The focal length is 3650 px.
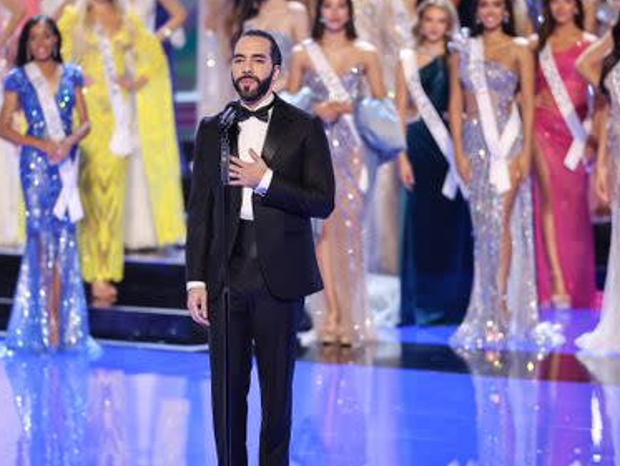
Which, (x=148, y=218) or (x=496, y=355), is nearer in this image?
(x=496, y=355)

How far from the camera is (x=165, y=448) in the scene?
40.9 ft

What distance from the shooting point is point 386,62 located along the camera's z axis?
1966cm

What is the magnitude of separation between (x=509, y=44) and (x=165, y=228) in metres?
3.37

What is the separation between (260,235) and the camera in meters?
9.77

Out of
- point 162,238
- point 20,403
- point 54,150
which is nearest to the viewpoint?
point 20,403

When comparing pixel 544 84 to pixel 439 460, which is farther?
pixel 544 84

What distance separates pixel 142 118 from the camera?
784 inches

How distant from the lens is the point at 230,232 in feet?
32.2

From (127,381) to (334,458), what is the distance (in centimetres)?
337

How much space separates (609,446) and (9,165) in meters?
8.97

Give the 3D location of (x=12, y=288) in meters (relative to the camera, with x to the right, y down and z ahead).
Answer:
(-1.58, 0.30, 19.33)

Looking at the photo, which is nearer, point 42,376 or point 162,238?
point 42,376

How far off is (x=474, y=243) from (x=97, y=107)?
8.11 feet

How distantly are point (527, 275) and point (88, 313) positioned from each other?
2268 mm

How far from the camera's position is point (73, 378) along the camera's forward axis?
51.2ft

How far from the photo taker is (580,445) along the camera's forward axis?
1241 cm

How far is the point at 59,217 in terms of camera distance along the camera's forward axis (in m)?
17.1

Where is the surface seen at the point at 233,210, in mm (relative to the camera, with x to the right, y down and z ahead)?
(-206, -60, 9818)

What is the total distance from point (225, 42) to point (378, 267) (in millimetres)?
1536

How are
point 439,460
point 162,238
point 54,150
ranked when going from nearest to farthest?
point 439,460 → point 54,150 → point 162,238

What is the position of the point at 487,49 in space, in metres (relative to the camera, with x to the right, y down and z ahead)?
(0.85, -0.87, 17.39)

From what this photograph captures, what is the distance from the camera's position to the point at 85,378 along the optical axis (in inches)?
614
